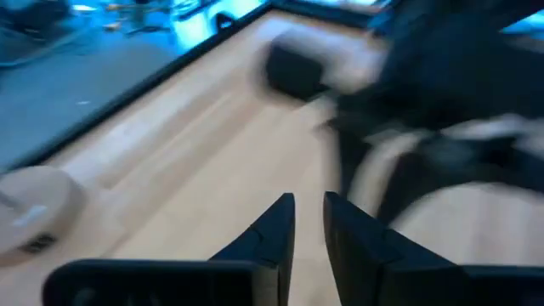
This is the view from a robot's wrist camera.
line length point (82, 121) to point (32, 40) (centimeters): 316.1
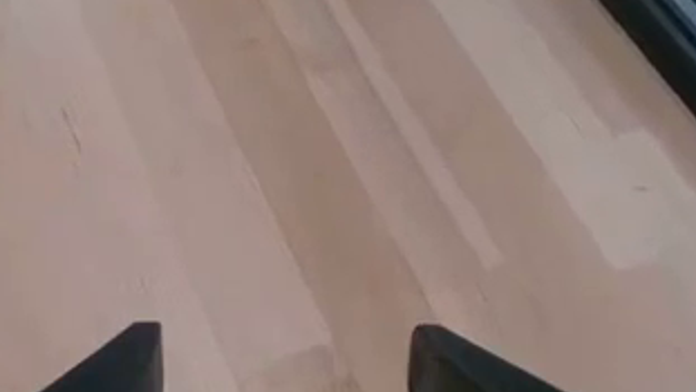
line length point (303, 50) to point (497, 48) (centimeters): 11.1
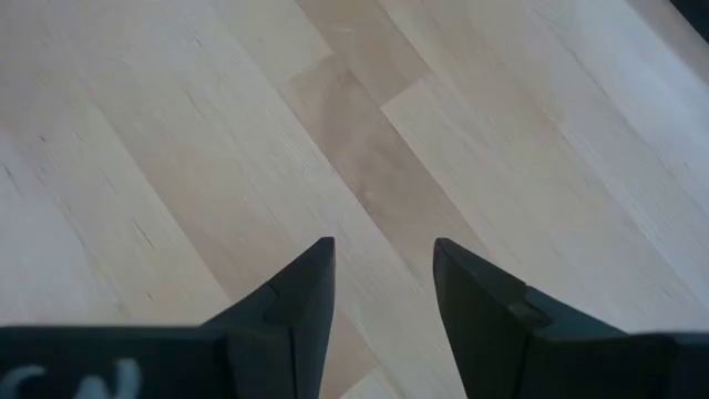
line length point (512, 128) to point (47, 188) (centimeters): 28.6
